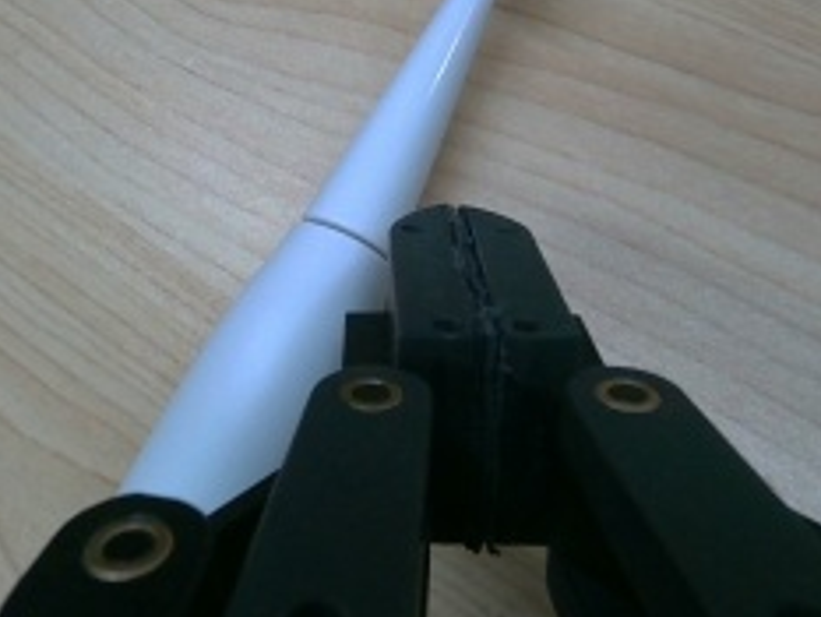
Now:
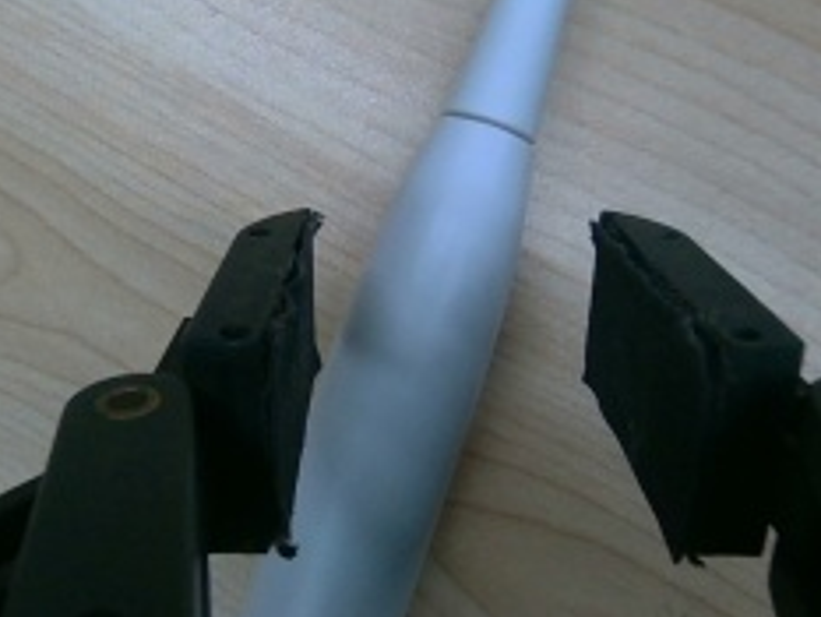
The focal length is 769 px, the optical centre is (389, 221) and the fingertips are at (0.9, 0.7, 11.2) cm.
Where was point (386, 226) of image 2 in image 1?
[217, 332]
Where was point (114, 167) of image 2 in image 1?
[2, 282]
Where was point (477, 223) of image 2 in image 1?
[302, 325]
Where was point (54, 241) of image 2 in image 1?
out of view
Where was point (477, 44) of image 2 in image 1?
[343, 161]
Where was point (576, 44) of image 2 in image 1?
[459, 168]
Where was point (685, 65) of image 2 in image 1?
[578, 189]
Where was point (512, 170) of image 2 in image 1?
[354, 277]
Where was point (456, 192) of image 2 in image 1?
[289, 294]
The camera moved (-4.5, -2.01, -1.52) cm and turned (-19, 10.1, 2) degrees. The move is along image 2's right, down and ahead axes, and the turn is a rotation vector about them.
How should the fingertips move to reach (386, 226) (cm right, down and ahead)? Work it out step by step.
Same point in image 1: (217, 332)
Lens distortion: small
Corrected for the turn = (217, 332) rotated by (19, -10.1, -2) degrees = (64, 82)
Shift in x = 64 - 386 = -322 px
Pixels from centre = 64 - 389 = -325 px
Depth = (focal length * move right - pixels from centre * move ahead) / shift = (769 * (-4.5) - (-325) * (-1.52)) / (-322) = (-3460.5 - 494) / (-322) = -3954.5 / (-322) = 12.3 cm
Right of the camera = (x - centre x) * depth / focal length = (386 - 389) * 12.3 / 769 = 0.0 cm
Down from the camera = (y - centre y) * depth / focal length = (226 - 221) * 12.3 / 769 = 0.1 cm
Offset = (right, down, depth) - fingertips = (0.0, 0.1, 12.3) - (0.9, 0.7, 11.2) = (-0.9, -0.6, 1.1) cm
Between the fingers? maybe
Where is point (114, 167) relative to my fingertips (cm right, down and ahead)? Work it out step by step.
Same point in image 1: (2, 282)
Lens distortion: small
Corrected for the turn = (2, 282) rotated by (19, -10.1, -2) degrees = (-204, 32)
Shift in x = -204 - 114 = -318 px
Pixels from centre = -204 - 389 = -593 px
Depth = (focal length * move right - pixels from centre * move ahead) / shift = (769 * (-4.5) - (-593) * (-1.52)) / (-318) = (-3460.5 - 901.36) / (-318) = -4361.86 / (-318) = 13.7 cm
Right of the camera = (x - centre x) * depth / focal length = (114 - 389) * 13.7 / 769 = -4.9 cm
Down from the camera = (y - centre y) * depth / focal length = (167 - 221) * 13.7 / 769 = -1.0 cm
Offset = (right, down, depth) - fingertips = (-4.9, -1.0, 13.7) - (0.9, 0.7, 11.2) = (-5.8, -1.7, 2.5) cm
Between the fingers? no
